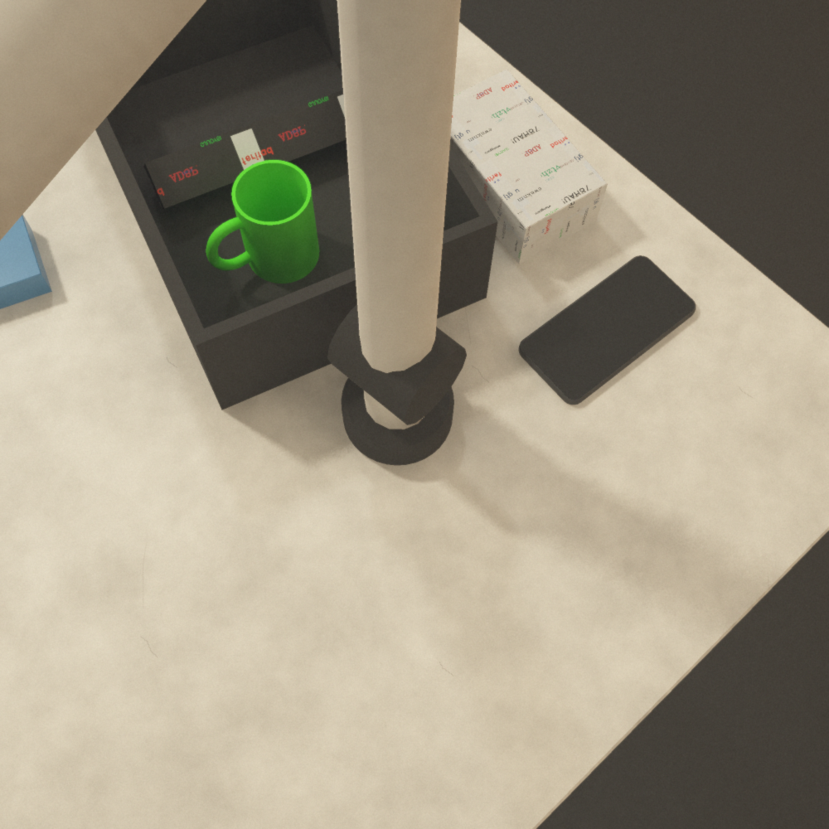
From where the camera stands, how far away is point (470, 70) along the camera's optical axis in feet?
3.369

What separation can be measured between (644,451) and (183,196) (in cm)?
47.4

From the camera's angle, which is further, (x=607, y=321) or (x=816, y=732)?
(x=816, y=732)

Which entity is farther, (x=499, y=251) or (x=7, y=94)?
(x=499, y=251)

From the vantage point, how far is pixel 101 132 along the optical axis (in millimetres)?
840

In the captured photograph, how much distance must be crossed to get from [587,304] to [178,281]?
1.191 feet

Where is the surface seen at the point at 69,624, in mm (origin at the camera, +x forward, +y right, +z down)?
(791, -273, 166)

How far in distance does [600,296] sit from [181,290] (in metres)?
0.374

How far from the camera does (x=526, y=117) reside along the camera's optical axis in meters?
0.929

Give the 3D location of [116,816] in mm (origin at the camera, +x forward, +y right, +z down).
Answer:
(735, -219, 295)

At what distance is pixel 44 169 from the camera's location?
0.981 ft

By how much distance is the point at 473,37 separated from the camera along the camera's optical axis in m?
1.045

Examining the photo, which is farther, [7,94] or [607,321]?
[607,321]

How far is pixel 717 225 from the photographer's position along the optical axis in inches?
81.42

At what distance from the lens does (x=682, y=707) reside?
167.3 centimetres

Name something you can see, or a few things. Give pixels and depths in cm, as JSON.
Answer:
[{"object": "box", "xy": [247, 149], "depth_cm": 92.5}, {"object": "phone", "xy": [606, 329], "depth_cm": 89.6}]

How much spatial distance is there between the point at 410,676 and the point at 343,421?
21.9cm

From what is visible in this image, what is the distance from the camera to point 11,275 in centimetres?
88.6
